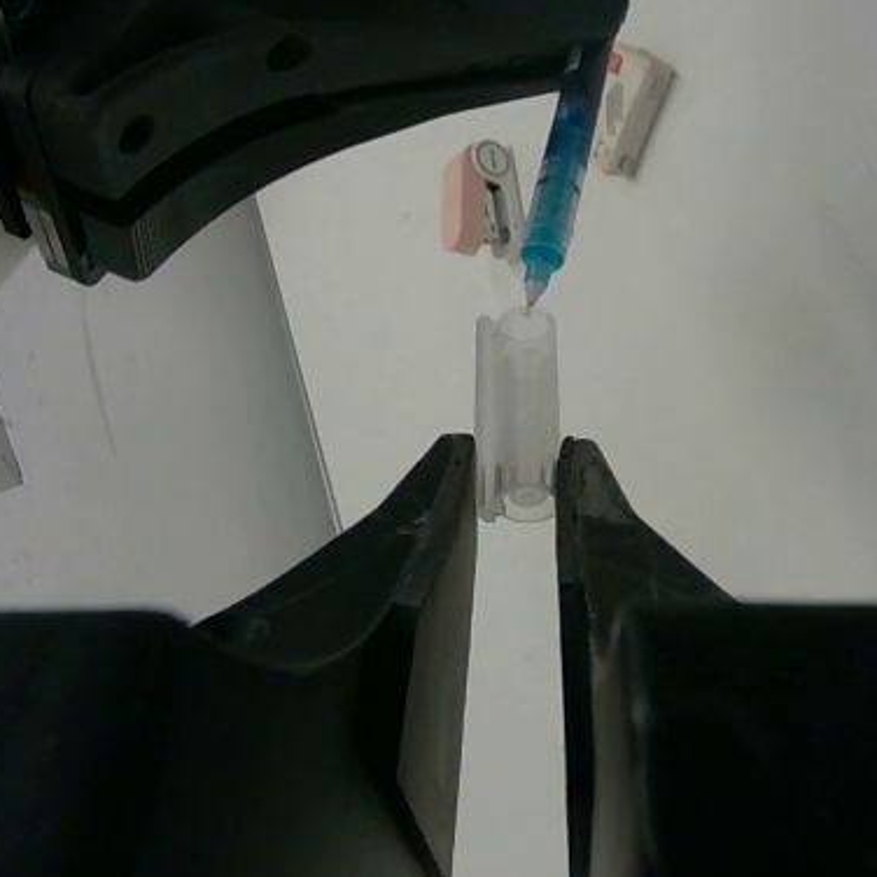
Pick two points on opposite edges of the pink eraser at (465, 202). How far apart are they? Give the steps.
Real span ≈ 5.8 cm
Endpoints: (465, 150), (465, 253)
Span in pixels = 253 − 150 = 103 px
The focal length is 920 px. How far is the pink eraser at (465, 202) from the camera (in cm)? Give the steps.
Distance from the camera = focal length × real span / span in pixels = 920 × 5.8 / 103 = 51.8 cm
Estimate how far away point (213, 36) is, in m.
0.16
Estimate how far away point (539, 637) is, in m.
0.49
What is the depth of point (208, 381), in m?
0.79
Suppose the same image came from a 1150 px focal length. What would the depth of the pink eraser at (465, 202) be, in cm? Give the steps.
Distance from the camera = focal length × real span / span in pixels = 1150 × 5.8 / 103 = 64.8 cm
